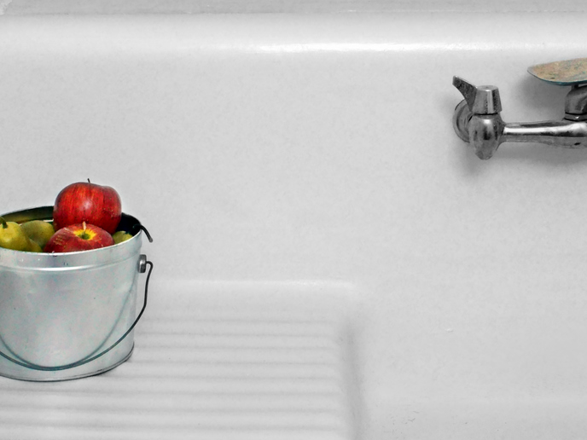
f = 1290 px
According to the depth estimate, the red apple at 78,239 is 131 centimeters from the camera.
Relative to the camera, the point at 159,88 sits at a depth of 149 centimeters.
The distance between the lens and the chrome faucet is 144 centimeters.
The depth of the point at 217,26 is 150 centimeters.
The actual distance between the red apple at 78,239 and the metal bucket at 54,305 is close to 7 centimeters.
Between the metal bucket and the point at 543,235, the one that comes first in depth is the metal bucket.
